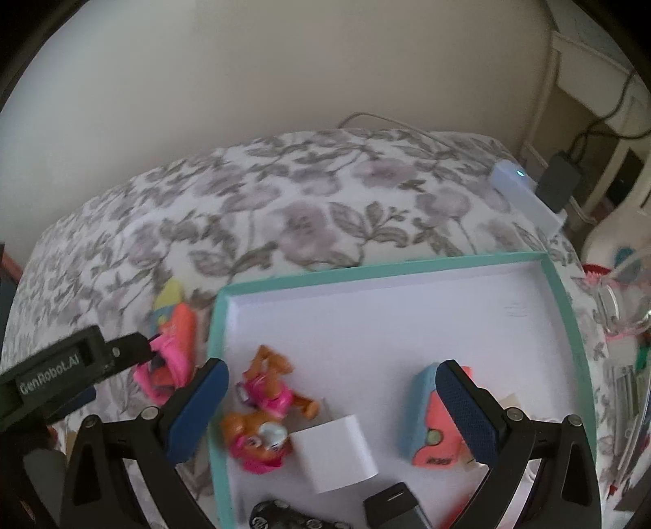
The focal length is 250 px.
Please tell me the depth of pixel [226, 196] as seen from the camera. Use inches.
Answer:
10.9 in.
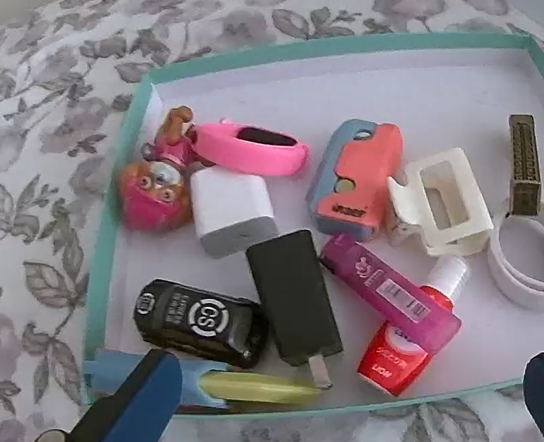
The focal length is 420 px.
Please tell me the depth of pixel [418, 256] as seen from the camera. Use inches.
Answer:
8.2 in.
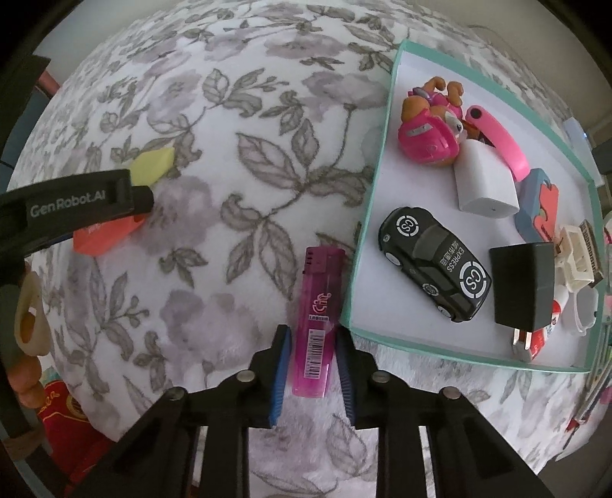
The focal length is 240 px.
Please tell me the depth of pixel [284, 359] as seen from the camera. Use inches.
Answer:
3.6 in.
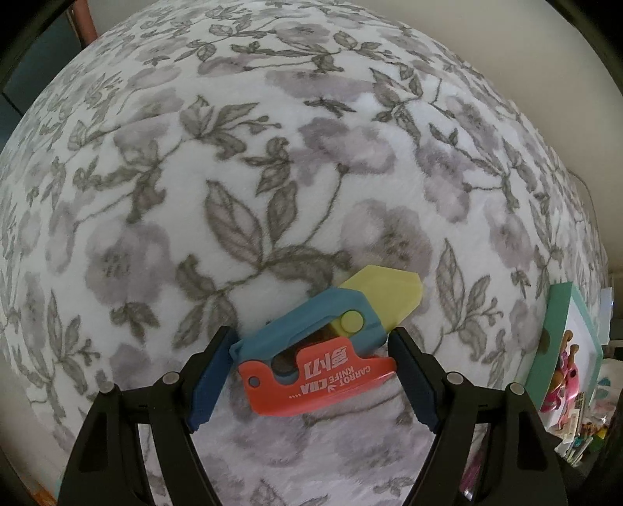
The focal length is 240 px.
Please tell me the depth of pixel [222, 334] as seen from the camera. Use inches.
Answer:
4.2 in.
